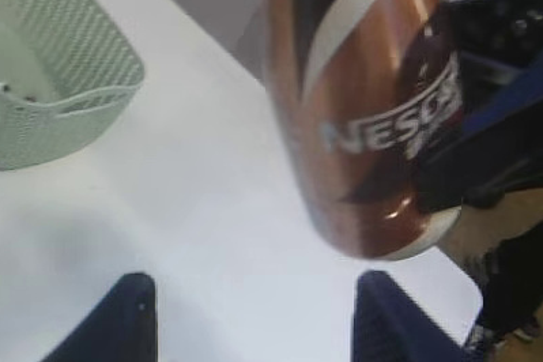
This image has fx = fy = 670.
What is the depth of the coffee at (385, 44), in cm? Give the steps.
Actual size ≈ 5.0 cm
Edge pixels: (267, 53), (454, 40)
Apparent size = √((454 − 267)² + (53 − 40)²) = 187 px
Depth = focal length × actual size / apparent size = 670 × 5.0 / 187 = 17.9 cm
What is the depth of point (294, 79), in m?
0.17
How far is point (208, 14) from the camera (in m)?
2.06
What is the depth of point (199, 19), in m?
2.08
